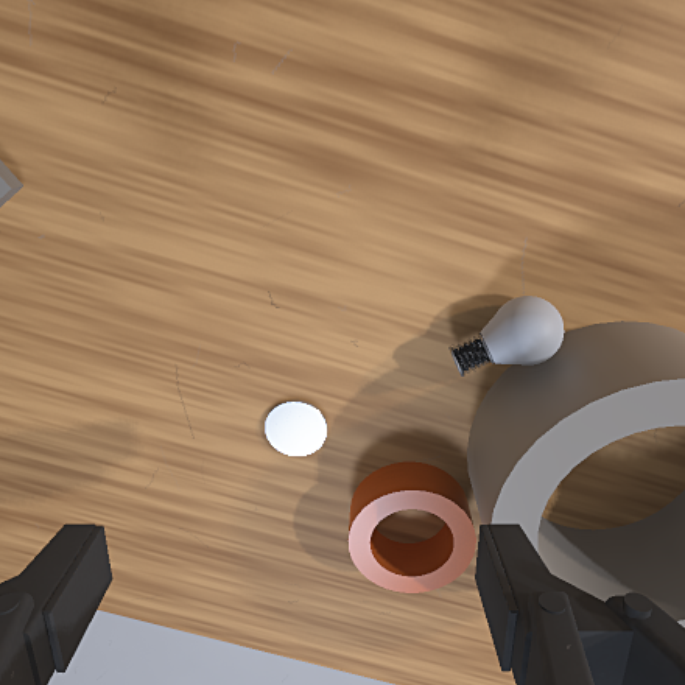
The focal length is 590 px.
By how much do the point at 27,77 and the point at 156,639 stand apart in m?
0.241

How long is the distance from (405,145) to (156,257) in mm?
94

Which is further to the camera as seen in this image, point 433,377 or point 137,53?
point 433,377

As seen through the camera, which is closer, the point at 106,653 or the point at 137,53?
the point at 137,53

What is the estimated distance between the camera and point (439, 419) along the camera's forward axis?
22.5cm

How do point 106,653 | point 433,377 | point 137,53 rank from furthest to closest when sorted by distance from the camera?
point 106,653 → point 433,377 → point 137,53

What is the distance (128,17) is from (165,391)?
0.127m

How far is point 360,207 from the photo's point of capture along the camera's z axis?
19.7 centimetres

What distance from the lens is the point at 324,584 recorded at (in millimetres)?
257

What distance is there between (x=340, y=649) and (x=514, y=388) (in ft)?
0.512

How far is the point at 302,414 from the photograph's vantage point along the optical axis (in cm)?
22.4

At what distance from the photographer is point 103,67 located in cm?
18.5

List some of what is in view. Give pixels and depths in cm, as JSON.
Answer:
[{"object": "coin", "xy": [296, 427], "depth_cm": 22.6}, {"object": "bulb", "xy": [514, 337], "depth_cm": 18.8}]

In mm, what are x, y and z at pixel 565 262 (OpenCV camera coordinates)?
(77, -27, 200)

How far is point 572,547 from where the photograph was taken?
0.228 metres

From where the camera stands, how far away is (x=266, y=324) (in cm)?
21.4

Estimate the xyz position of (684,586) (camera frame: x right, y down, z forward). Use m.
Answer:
(0.120, 0.085, 0.204)

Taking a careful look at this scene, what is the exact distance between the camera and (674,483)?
23.0 cm
